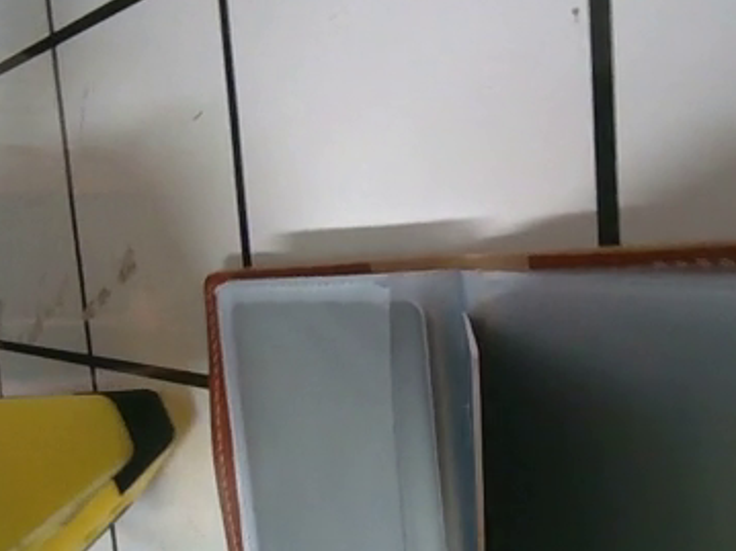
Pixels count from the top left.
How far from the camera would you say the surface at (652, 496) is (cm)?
Around 10.1cm.

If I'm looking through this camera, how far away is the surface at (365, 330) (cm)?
Around 13.9cm.

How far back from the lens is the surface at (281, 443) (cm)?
Around 16.0cm.

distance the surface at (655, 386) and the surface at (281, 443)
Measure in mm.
Around 83mm.

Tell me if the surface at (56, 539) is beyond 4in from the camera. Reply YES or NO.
YES.

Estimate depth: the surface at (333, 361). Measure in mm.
Around 146mm.

